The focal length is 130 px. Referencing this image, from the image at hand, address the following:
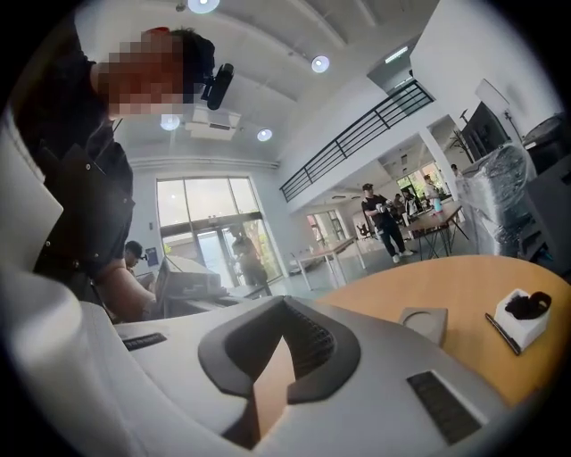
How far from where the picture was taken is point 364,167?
421.9 centimetres

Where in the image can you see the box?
(423,322)

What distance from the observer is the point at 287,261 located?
19.471 ft

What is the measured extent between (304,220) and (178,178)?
253.23 inches

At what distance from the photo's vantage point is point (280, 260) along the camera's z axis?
588.1cm

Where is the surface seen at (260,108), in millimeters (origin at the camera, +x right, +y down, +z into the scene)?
(-1148, -5130, 4771)

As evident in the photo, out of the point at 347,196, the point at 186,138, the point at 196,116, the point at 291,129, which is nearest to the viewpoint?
the point at 196,116

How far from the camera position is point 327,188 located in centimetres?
529.8

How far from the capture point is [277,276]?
583.7 centimetres

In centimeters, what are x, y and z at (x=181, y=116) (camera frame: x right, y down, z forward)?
(-360.4, -374.8, 315.7)

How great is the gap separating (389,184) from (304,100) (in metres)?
6.472

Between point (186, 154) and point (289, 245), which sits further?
point (289, 245)

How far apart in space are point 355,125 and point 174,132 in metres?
6.467

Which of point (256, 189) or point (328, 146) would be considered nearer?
point (328, 146)

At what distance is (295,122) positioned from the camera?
5556 mm

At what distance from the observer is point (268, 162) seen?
21.868ft

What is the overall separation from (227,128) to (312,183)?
13.267ft

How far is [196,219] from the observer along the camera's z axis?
4.611 metres
